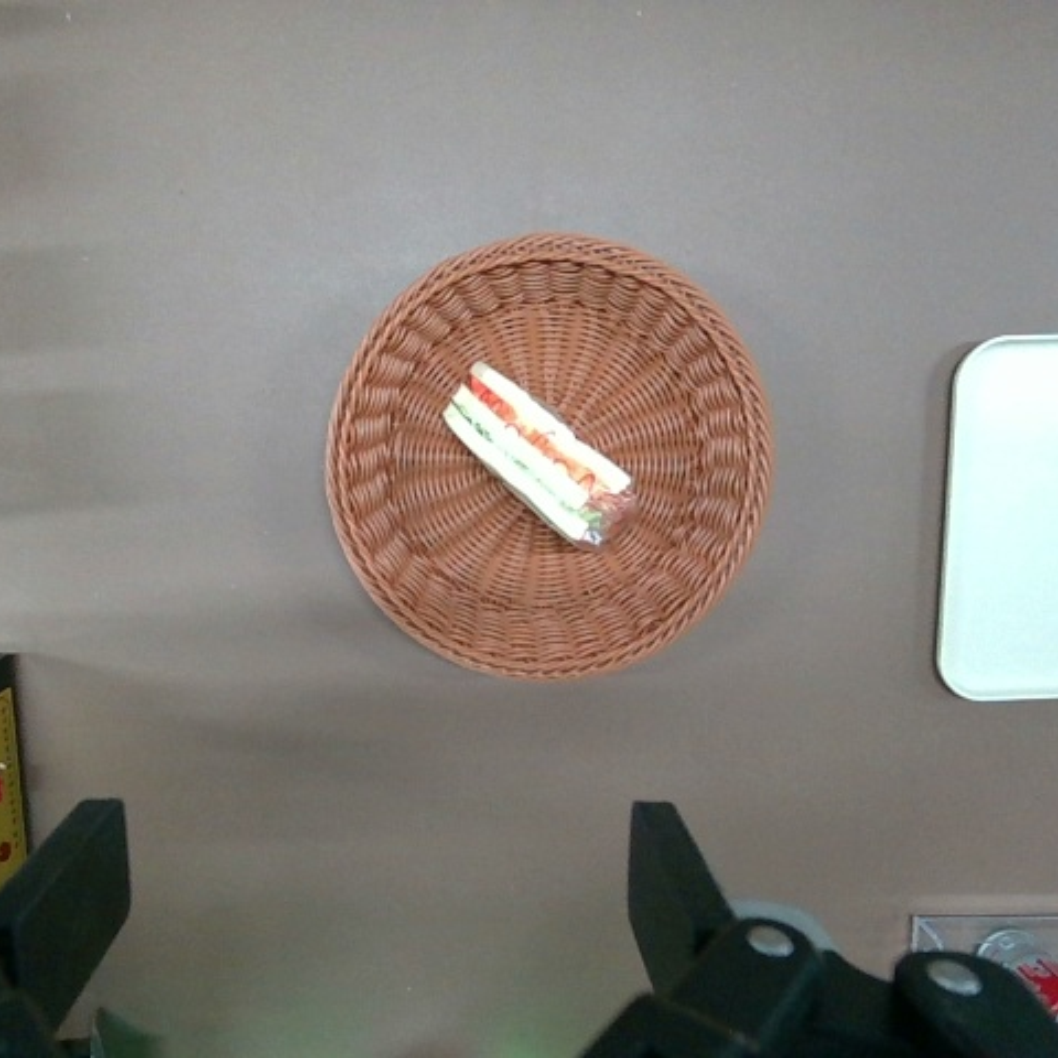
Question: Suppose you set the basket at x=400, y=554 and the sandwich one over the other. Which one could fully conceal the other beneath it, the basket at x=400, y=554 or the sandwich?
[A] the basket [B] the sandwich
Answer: [A] the basket

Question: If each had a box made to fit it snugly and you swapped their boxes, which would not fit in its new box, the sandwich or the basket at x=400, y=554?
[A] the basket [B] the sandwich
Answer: [A] the basket

